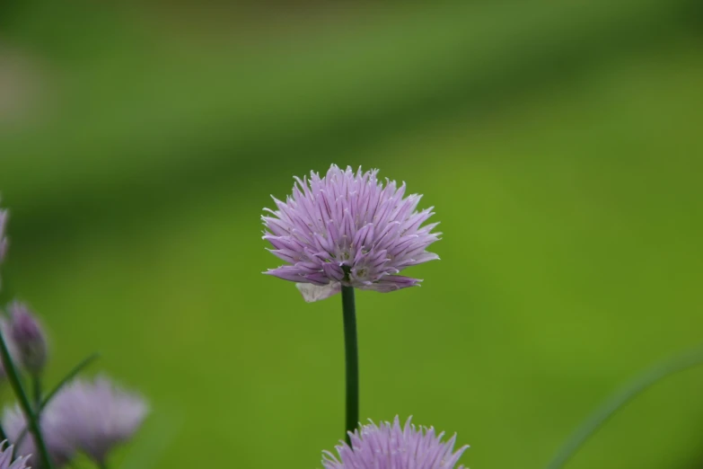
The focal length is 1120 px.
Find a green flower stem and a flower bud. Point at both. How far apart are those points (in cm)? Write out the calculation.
Green flower stem: at (351, 359), depth ≈ 21.7 cm
Flower bud: at (28, 338), depth ≈ 25.0 cm
Offset in the image plane ≈ 7.2 cm
Depth offset = 25.0 − 21.7 = 3.3 cm
Distance = √(offset in the image plane² + depth offset²) = √(7.2² + 3.3²) = 7.9 cm
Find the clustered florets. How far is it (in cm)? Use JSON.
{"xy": [348, 233], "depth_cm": 22.7}
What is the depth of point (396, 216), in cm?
23.0
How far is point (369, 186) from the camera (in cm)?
22.8
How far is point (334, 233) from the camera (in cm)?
22.5
